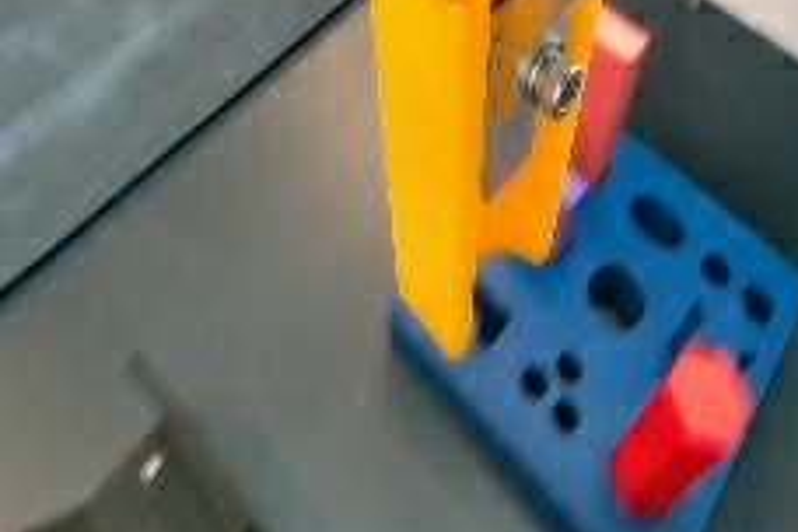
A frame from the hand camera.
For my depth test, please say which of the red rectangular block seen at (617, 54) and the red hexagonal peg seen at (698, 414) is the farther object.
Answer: red rectangular block
